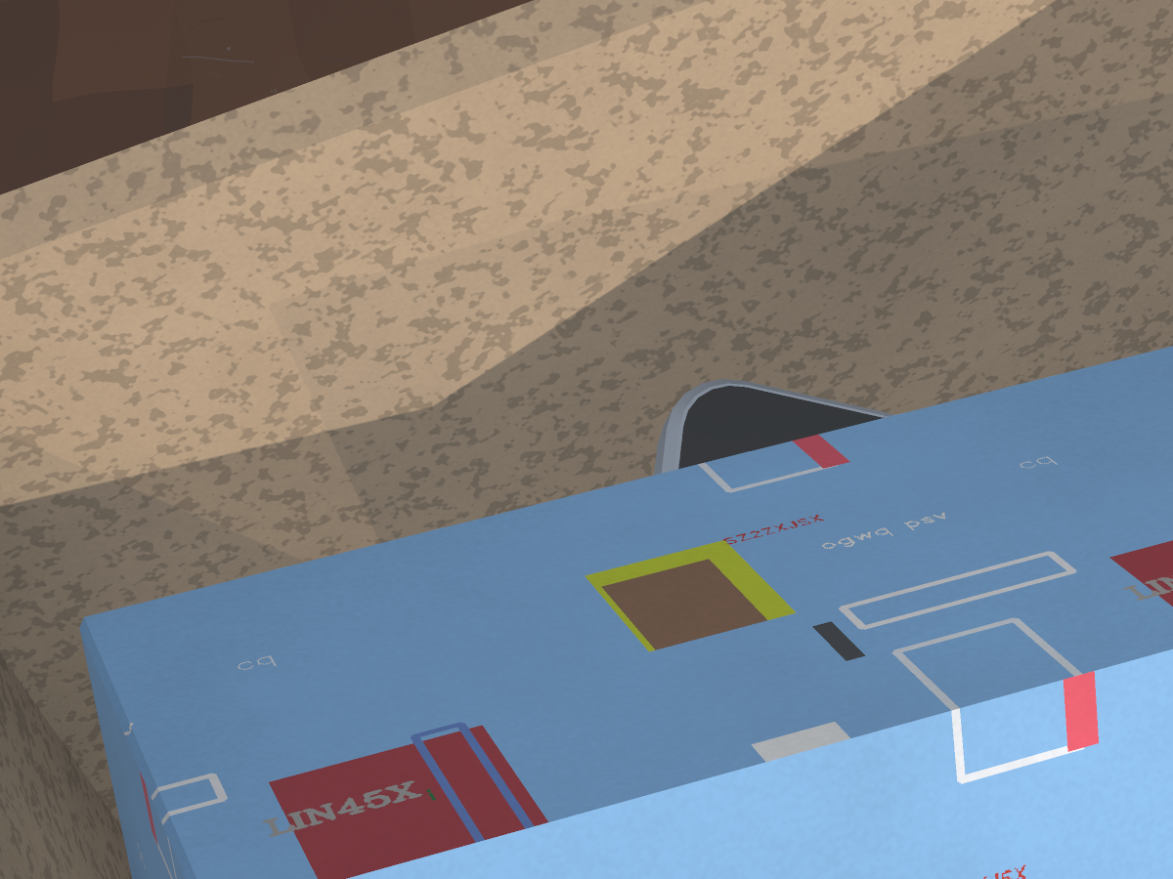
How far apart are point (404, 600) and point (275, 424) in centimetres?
10.9

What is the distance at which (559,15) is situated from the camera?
38.8 centimetres

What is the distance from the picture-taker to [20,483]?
1.374ft

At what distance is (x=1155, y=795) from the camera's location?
296 mm

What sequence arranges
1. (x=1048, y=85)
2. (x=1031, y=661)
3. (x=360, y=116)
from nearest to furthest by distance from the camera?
1. (x=1031, y=661)
2. (x=360, y=116)
3. (x=1048, y=85)

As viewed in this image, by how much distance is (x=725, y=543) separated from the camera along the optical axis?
0.325m

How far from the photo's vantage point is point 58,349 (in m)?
0.399

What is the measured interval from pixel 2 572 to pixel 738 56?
0.133 m

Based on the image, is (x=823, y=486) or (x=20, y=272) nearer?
(x=823, y=486)

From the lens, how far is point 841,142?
16.37 inches

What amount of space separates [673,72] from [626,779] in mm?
140

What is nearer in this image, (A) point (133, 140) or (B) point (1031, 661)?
(B) point (1031, 661)

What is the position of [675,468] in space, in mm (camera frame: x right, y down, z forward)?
(12, 4, 404)

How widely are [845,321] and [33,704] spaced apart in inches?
5.49

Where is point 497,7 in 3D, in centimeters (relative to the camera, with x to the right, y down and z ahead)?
(-1.9, -9.1, 62.1)

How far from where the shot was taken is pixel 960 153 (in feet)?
1.399

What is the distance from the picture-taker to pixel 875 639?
0.300m

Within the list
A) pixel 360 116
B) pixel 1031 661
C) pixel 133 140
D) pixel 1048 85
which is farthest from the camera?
pixel 133 140

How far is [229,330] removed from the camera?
407 millimetres

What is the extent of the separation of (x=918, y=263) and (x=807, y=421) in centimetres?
4.4

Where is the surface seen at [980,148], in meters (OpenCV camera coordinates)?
(0.057, -0.042, 0.427)
